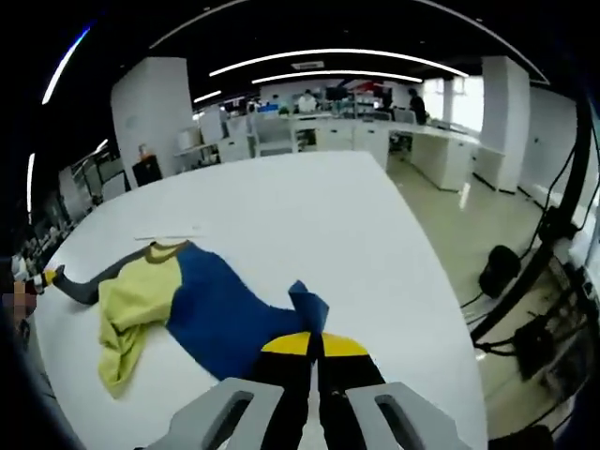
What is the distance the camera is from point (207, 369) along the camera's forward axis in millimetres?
172

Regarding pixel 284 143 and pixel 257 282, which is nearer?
pixel 257 282

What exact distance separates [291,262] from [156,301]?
9.53 inches

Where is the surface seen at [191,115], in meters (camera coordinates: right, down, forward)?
(-2.058, -2.174, 2.484)

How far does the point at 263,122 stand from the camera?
189.1 cm

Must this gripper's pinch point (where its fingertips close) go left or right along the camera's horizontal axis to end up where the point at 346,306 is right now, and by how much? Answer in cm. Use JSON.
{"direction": "right", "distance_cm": 3.3}

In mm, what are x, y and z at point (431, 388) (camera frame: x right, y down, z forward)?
(127, 155, 136)

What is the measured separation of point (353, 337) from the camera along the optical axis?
0.663ft

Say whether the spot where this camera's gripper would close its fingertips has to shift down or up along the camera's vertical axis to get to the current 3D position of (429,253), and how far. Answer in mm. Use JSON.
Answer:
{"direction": "up", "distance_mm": 34}

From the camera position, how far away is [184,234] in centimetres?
39.5

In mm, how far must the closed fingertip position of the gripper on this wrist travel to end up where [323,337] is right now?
26

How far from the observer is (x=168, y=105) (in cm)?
193.8

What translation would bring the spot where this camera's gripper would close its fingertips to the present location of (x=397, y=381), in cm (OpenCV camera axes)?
(7.7, 8.8, 2.5)

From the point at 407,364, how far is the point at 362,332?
0.07 meters

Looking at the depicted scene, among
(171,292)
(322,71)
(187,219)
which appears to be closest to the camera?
(171,292)

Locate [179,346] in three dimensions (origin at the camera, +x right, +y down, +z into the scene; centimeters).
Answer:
(-17.2, 13.9, 19.3)

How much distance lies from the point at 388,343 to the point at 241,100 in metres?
5.50

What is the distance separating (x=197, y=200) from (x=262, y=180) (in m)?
0.22

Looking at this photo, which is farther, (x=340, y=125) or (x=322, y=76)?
(x=322, y=76)

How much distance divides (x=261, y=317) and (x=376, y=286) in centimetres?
15.6

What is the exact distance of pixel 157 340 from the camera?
194 mm

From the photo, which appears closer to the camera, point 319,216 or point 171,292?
point 171,292

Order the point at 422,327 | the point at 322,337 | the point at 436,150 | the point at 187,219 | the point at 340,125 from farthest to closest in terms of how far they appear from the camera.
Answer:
the point at 436,150, the point at 340,125, the point at 187,219, the point at 422,327, the point at 322,337

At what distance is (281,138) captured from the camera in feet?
6.51

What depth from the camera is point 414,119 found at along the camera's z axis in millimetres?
2459

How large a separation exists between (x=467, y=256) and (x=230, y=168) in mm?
1765

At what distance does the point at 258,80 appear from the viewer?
396.4 cm
